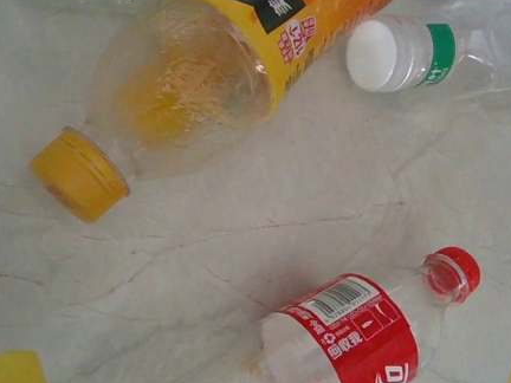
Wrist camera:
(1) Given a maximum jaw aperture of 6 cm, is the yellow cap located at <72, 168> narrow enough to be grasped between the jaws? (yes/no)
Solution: Yes
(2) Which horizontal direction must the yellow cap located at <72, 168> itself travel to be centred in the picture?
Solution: right
